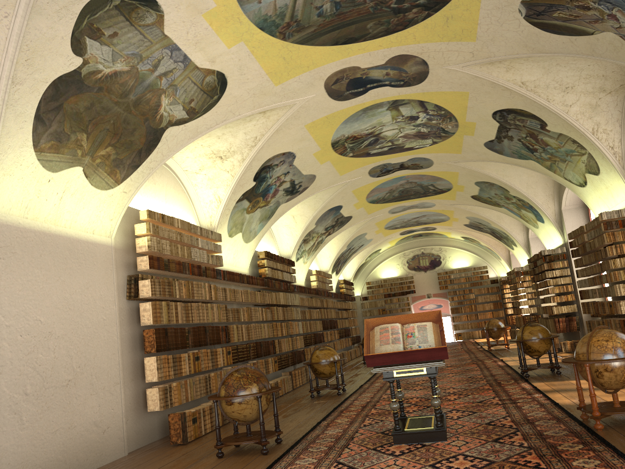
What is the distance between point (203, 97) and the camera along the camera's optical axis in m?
10.8

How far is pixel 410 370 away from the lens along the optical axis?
329 inches

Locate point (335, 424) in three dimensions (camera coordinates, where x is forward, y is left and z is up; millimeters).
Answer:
(10696, -452, -3532)

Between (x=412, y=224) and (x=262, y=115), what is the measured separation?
21.4 meters

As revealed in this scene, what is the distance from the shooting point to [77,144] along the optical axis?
29.9ft

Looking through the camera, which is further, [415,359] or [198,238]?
[198,238]

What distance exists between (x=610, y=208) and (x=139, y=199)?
40.5 ft

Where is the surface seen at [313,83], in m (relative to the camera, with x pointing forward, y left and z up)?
(12.26, -0.02, 3.65)

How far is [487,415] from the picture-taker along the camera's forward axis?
9.71 m

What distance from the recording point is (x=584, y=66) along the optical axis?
11.7 metres

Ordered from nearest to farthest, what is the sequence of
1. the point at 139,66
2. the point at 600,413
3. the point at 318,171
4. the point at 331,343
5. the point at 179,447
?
the point at 600,413, the point at 139,66, the point at 179,447, the point at 318,171, the point at 331,343

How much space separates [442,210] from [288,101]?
1794 centimetres

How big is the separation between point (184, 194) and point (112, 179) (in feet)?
14.2

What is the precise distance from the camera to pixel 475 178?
837 inches

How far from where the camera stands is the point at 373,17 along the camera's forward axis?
33.2 feet

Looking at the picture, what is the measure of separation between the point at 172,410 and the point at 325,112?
8.15 m

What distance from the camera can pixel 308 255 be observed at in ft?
82.9

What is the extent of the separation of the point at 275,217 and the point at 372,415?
9237mm

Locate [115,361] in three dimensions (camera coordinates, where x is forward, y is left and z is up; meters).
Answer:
(10.33, 3.76, -2.21)

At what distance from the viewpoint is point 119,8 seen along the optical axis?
7778 mm

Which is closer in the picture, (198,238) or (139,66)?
(139,66)

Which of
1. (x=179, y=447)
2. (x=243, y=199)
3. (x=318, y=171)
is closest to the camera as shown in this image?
(x=179, y=447)

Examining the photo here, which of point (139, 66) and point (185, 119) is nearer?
point (139, 66)
